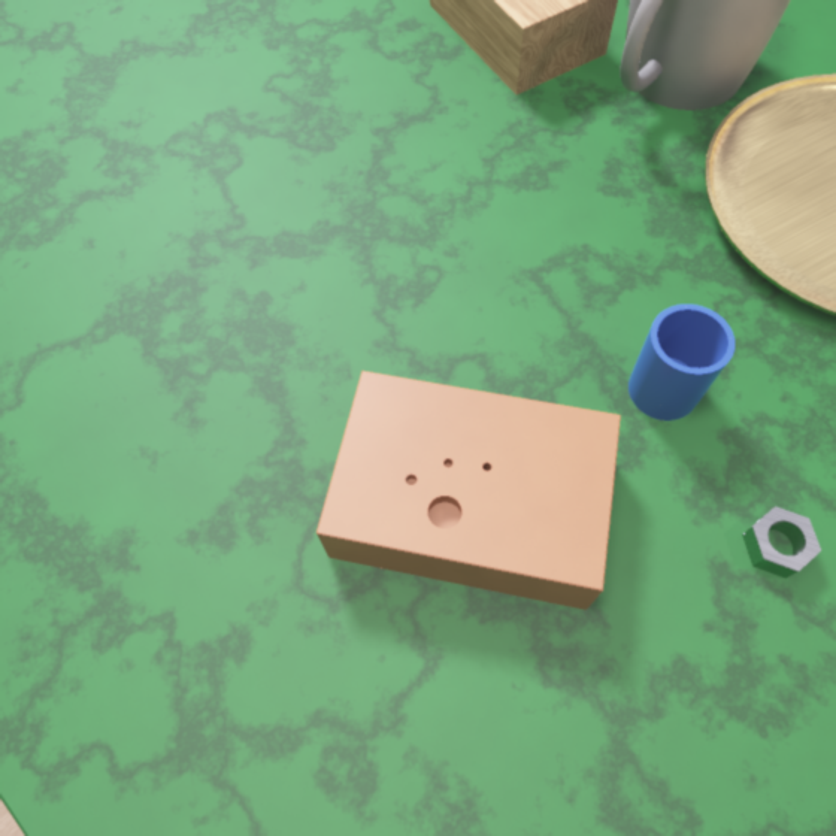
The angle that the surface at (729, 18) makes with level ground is 88 degrees.
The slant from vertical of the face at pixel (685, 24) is 3 degrees.
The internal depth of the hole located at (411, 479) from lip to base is 0.5cm.
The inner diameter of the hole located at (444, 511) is 1.5cm.
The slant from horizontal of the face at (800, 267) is 3 degrees.
